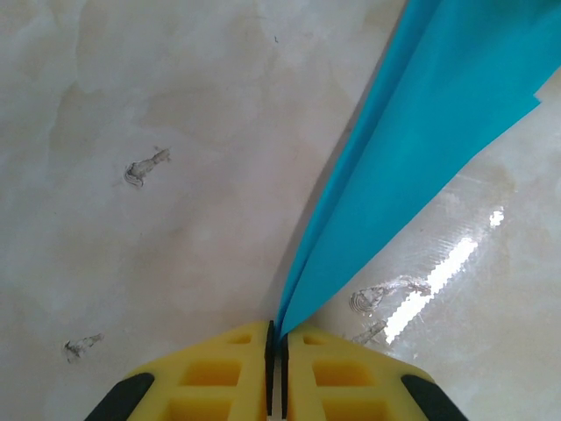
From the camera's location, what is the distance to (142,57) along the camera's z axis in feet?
0.313

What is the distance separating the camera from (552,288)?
0.302 feet

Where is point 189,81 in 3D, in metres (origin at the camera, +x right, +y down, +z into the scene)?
(-0.023, -0.037, 0.095)

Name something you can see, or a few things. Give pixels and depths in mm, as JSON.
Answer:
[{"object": "folded layers", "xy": [421, 132], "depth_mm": 90}]

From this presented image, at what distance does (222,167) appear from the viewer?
95mm

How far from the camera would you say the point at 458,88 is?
0.089m

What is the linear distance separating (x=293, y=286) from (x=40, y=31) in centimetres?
10.1

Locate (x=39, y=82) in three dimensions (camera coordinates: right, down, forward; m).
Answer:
(-0.066, -0.037, 0.096)

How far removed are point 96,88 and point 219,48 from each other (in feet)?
0.119

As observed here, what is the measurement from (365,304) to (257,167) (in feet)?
0.157

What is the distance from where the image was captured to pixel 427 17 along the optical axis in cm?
9.1

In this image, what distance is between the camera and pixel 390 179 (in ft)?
0.298

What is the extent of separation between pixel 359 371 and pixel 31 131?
0.348 ft

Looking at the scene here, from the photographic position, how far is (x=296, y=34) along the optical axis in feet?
0.308

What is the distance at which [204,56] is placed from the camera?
95 millimetres
